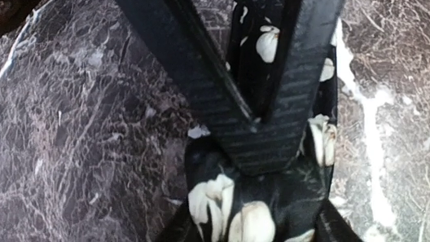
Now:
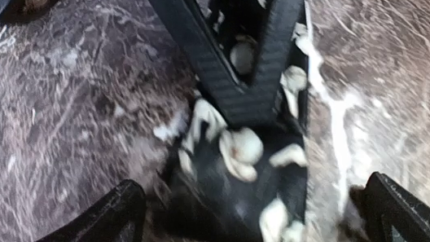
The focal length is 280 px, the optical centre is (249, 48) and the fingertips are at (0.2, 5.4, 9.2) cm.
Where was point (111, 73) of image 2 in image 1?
[139, 73]
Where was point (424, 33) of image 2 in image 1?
out of view
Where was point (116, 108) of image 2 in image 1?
[147, 109]
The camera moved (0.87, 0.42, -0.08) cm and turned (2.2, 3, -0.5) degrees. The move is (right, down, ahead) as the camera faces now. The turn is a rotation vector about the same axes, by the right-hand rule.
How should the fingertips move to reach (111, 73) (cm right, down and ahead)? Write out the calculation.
In image 1: (139, 73)
Lens distortion: too large to triangulate
Estimated depth ≈ 13.3 cm
Right of the camera ≈ -7.2 cm
Down from the camera ≈ 1.3 cm
Offset = (right, down, depth) - fingertips = (-7.2, 1.3, 13.3) - (0.2, 5.4, 9.2) = (-7.4, -4.1, 4.1) cm
Between the fingers? no
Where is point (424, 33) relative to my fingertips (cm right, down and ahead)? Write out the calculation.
In image 1: out of view, so can't triangulate
Estimated depth ≈ 14.7 cm
Right of the camera ≈ 10.6 cm
Down from the camera ≈ -0.9 cm
Offset = (right, down, depth) - fingertips = (10.6, -0.9, 14.7) - (0.2, 5.4, 9.2) = (10.4, -6.3, 5.5) cm
Between the fingers? no
